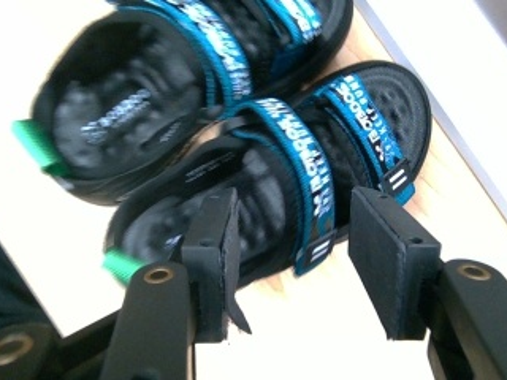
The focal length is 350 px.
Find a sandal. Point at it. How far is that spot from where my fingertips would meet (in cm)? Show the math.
Where the fingertips would meet: at (292, 209), depth ≈ 11.2 cm
Sandal: at (292, 154), depth ≈ 12.2 cm
Ahead = object depth − fingertip depth = 12.2 − 11.2 = 1.0 cm
Right of the fingertips ≈ 0.1 cm
Down from the fingertips ≈ -1.9 cm
Straight-line distance = √(ahead² + right² + down²) = √(1.0² + 0.1² + (-1.9)²) = 2.1 cm
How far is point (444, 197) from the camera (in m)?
0.215
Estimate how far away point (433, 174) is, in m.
0.215
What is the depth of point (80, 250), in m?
0.202
